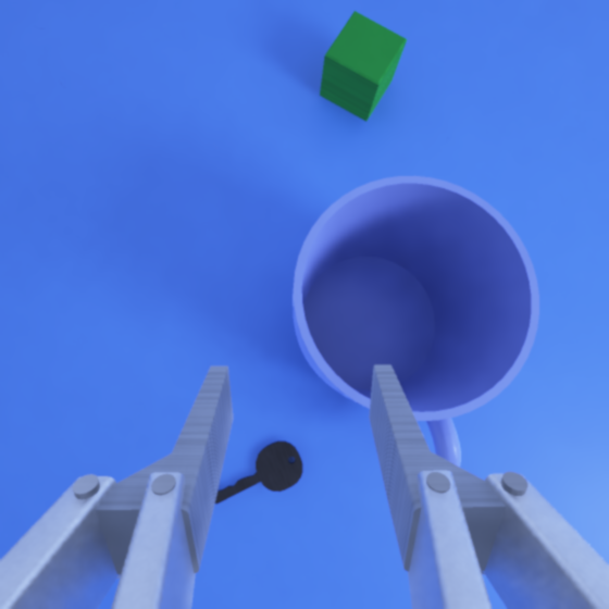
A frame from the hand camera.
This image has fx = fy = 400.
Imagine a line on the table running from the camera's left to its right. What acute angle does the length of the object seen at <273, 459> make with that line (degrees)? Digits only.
25
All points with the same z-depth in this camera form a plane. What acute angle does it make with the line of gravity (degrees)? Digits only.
80
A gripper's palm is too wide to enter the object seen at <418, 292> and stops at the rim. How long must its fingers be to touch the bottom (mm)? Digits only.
92
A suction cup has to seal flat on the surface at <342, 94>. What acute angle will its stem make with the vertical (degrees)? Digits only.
90
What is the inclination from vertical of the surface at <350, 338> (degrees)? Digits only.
90
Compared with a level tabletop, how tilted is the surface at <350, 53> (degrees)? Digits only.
0
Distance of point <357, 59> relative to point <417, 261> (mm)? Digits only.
126
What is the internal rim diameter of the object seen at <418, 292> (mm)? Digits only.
91
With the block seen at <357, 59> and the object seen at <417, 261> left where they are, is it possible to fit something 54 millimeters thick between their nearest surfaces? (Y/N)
Y
